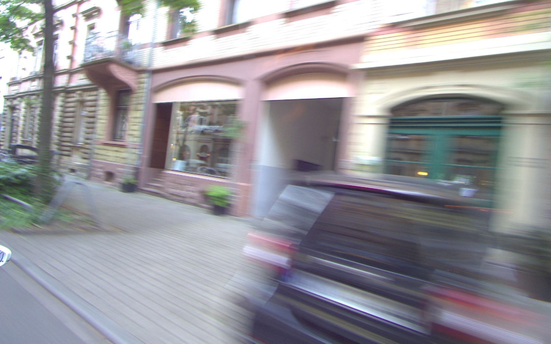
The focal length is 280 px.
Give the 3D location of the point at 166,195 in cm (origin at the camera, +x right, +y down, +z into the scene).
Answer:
(-378, 52, 968)

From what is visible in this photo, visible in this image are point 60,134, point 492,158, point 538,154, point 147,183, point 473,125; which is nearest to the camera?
point 538,154

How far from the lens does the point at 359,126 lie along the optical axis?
6.24 metres

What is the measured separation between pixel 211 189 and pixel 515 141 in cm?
710

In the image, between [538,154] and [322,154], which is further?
[322,154]

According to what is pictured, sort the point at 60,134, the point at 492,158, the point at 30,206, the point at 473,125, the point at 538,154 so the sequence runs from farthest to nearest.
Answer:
the point at 60,134 > the point at 492,158 > the point at 30,206 > the point at 473,125 > the point at 538,154

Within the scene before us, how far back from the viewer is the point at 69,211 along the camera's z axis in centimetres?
667

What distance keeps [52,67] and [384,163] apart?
756 centimetres

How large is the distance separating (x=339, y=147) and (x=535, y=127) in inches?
388

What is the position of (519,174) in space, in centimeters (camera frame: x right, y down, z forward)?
(402, -9, 468)

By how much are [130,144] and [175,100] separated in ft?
8.28

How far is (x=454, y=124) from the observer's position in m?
5.37

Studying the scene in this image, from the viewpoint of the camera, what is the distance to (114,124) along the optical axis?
1215 cm

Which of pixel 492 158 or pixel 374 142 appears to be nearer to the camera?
pixel 374 142

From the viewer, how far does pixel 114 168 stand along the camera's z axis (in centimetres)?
1140

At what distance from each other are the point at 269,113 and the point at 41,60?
5.49 meters

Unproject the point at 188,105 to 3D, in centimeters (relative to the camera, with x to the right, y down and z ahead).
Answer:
(-312, -254, 1008)

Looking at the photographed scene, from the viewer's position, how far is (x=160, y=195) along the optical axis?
9.91m

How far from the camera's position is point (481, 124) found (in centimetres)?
514

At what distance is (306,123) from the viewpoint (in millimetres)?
10531

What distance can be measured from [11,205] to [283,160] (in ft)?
22.5

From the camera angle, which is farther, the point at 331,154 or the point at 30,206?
the point at 331,154

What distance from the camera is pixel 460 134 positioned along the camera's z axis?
5.32 metres
